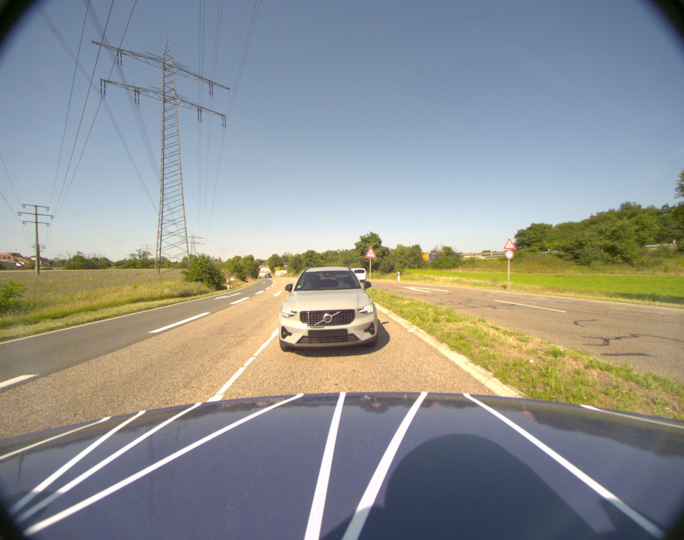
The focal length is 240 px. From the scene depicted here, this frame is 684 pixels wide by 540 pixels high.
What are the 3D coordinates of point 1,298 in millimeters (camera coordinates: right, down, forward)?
(-14158, 1052, 9962)

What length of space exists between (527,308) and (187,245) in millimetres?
62168

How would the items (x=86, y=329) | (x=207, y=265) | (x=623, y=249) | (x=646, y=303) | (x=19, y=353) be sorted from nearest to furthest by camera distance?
(x=19, y=353)
(x=86, y=329)
(x=646, y=303)
(x=207, y=265)
(x=623, y=249)

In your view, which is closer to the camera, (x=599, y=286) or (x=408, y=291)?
(x=408, y=291)

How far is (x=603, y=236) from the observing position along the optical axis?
41185mm

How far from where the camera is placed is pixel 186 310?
1152cm

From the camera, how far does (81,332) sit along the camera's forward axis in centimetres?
763

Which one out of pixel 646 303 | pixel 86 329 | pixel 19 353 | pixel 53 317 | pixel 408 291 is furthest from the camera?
pixel 408 291

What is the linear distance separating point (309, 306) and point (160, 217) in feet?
206

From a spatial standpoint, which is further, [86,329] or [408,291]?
[408,291]

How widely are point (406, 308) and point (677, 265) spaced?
2066 inches

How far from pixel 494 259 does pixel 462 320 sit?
62.5 m

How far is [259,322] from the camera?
8.15 metres

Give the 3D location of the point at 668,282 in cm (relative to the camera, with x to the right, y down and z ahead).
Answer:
(2796, 86, 2066)

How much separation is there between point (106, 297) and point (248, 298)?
8.68 metres

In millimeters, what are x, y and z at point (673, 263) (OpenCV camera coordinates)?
(48307, -1428, 35120)

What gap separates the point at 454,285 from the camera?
868 inches

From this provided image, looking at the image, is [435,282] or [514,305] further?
[435,282]

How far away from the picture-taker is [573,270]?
126 ft

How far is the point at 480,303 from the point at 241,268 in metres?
47.9

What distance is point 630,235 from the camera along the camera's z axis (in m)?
38.4

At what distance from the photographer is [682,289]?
53.8 feet

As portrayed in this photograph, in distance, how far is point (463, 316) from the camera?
317 inches
